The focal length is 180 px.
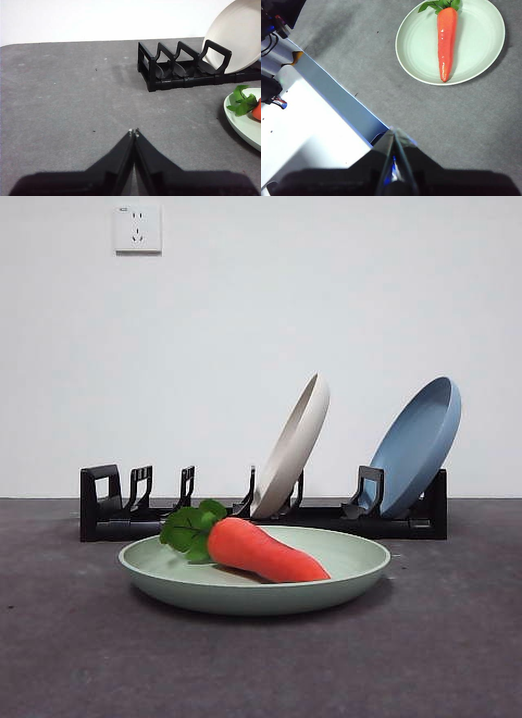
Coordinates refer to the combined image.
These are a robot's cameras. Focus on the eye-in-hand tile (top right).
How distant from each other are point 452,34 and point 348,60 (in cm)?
23.9

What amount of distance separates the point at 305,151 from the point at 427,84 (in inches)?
11.66

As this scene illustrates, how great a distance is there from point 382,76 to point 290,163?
0.906 ft

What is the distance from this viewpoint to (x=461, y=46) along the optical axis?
0.35m

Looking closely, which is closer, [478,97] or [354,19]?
[478,97]

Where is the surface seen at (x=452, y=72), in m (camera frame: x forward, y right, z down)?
(0.346, 0.109, -0.046)

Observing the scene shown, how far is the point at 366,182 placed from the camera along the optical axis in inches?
2.09

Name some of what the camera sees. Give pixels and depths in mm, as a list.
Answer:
- carrot (445, 39): 334 mm

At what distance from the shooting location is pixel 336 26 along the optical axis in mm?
479

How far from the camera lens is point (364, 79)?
15.98 inches

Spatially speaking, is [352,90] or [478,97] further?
[352,90]

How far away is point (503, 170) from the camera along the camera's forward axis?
279mm

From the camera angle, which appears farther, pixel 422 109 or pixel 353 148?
pixel 353 148

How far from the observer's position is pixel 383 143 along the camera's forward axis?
0.342 ft

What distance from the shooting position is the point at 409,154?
0.09 m

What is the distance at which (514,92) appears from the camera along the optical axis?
0.999 feet

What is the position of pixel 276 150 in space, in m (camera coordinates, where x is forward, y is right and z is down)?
(0.427, -0.275, 0.122)

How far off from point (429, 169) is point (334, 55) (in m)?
0.44
